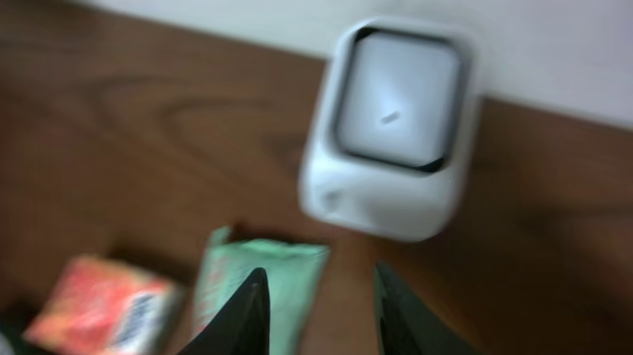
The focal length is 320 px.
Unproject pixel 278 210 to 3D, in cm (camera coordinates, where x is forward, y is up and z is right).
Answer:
(24.5, -2.5, -2.9)

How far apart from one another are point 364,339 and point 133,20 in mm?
383

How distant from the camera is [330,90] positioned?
0.198 meters

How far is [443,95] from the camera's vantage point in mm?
190

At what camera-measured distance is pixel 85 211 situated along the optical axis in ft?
0.831

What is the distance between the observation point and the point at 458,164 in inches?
7.24

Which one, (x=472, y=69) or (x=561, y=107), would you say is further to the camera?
(x=561, y=107)

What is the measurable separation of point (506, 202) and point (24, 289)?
36.0 centimetres

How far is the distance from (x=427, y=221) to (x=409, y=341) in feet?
0.469

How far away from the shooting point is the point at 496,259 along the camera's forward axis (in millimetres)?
222

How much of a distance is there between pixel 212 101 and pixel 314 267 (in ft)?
0.573

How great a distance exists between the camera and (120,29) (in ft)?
1.107

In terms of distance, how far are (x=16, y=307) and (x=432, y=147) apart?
12.01 inches

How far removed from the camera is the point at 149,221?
0.811ft

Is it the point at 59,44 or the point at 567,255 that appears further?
the point at 59,44

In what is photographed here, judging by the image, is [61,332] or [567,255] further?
[567,255]

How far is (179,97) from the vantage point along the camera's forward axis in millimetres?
295

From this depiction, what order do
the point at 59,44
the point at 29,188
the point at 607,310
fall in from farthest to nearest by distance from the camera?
the point at 59,44
the point at 29,188
the point at 607,310

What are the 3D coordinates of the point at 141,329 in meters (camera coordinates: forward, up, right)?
(0.191, -0.092, -0.106)

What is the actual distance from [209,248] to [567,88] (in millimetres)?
308

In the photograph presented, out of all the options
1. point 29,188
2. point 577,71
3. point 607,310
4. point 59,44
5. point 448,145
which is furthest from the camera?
point 59,44

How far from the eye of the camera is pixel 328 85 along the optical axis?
199 millimetres

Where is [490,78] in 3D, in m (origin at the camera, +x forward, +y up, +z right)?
(0.273, 0.084, 0.148)
